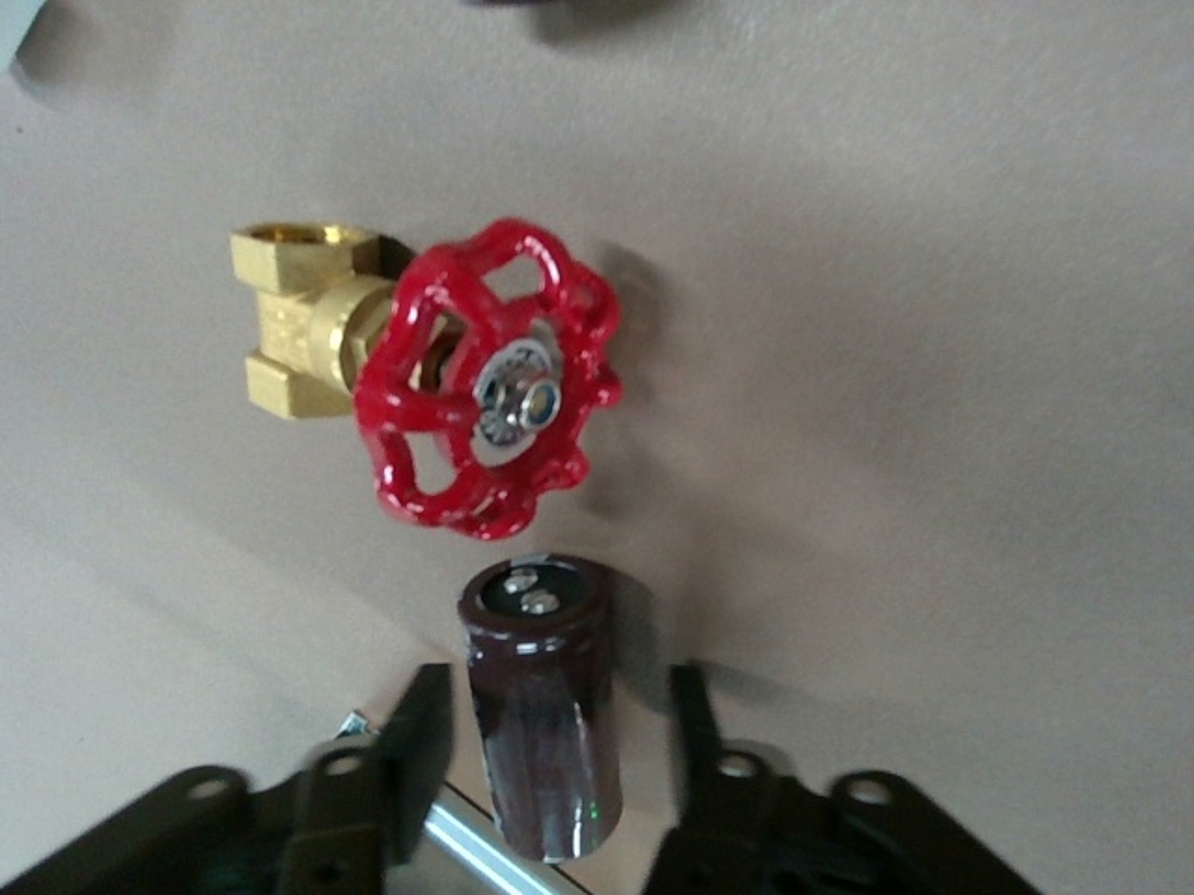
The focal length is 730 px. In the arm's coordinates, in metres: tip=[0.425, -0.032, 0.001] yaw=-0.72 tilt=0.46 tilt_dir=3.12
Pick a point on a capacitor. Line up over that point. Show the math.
Capacitor: at (541, 700)
Spot straight below the gripper: (557, 728)
Error right in the picture ≈ 0.006 m, ignoring height (the point only appears left of the landing spot because of the viewpoint)
Error up in the picture ≈ 0.024 m
Picture right, in the arm's axes = (cos(yaw), sin(yaw)) = (cos(-0.72), sin(-0.72)) = (0.752, -0.659)
Picture up, in the arm's axes = (-sin(yaw), cos(yaw)) = (0.659, 0.752)
Move = error right × picture right + error up × picture up = 0.006 × (0.752, -0.659) + 0.024 × (0.659, 0.752) = (0.020, 0.014) m
Goal = tip + move = (0.425, -0.032) + (0.020, 0.014) = (0.445, -0.018) m
Length of the move = √(0.020² + 0.014²) = 0.024 m
Lined up before moving (within 0.02 m)? 0.024 ≥ 0.02, so no
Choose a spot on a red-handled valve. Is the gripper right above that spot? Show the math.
Red-handled valve: at (485, 399)
Spot straight below the gripper: (557, 728)
Error right in the picture ≈ 0.004 m
Error up in the picture ≈ 0.086 m
Picture right, in the arm's axes = (cos(yaw), sin(yaw)) = (cos(-0.72), sin(-0.72)) = (0.752, -0.659)
Picture up, in the arm's axes = (-sin(yaw), cos(yaw)) = (0.659, 0.752)
Move = error right × picture right + error up × picture up = 0.004 × (0.752, -0.659) + 0.086 × (0.659, 0.752) = (0.060, 0.062) m
Goal = tip + move = (0.425, -0.032) + (0.060, 0.062) = (0.485, 0.030) m
Length of the move = √(0.060² + 0.062²) = 0.086 m
Lined up (within 0.02 m)? 0.086 ≥ 0.02, so no
